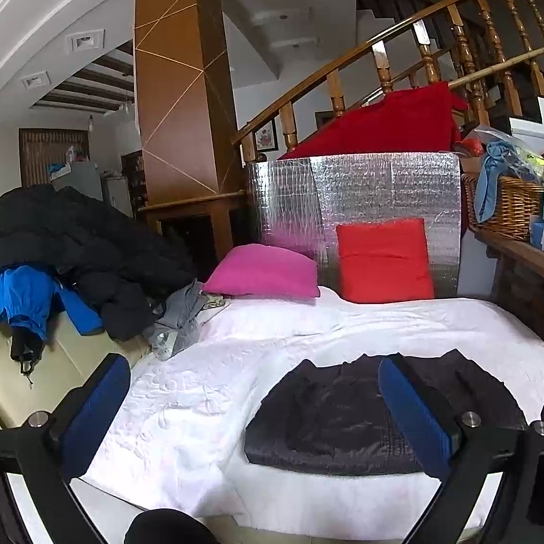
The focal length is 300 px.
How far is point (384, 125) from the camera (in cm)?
109.0
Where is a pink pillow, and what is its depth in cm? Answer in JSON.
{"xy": [252, 269], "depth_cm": 100.5}
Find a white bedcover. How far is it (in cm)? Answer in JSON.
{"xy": [171, 449], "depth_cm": 49.5}
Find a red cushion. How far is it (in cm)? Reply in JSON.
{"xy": [383, 258], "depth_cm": 112.7}
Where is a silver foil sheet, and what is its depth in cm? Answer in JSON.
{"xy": [305, 197], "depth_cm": 129.3}
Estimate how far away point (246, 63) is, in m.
3.369
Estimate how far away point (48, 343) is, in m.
0.622
